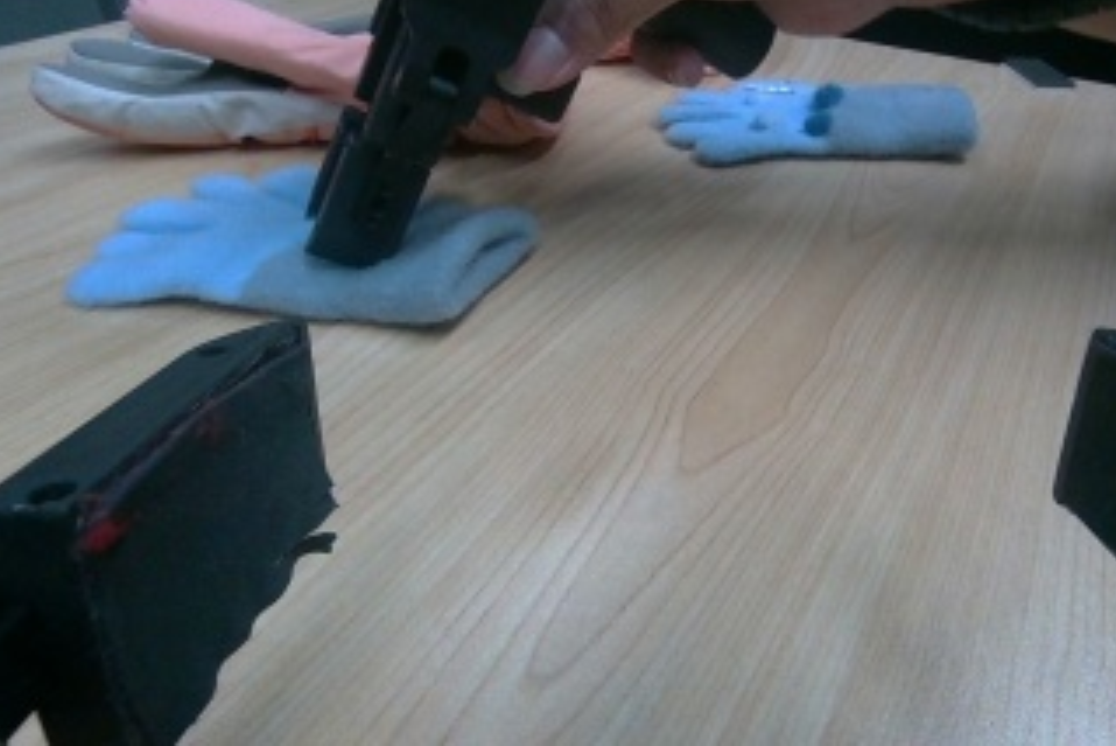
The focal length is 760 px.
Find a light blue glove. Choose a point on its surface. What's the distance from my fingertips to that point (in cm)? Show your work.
Where the fingertips would meet: pixel (684, 376), depth ≈ 11.4 cm
Light blue glove: pixel (764, 120), depth ≈ 33.7 cm
Forward = object depth − fingertip depth = 33.7 − 11.4 = 22.3 cm
Right of the fingertips ≈ 5.5 cm
Down from the fingertips ≈ -9.9 cm
Straight-line distance = √(forward² + right² + down²) = √(22.3² + 5.5² + (-9.9)²) = 25.0 cm
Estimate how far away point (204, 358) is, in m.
0.079
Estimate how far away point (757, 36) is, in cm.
24.8
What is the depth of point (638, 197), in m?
0.288
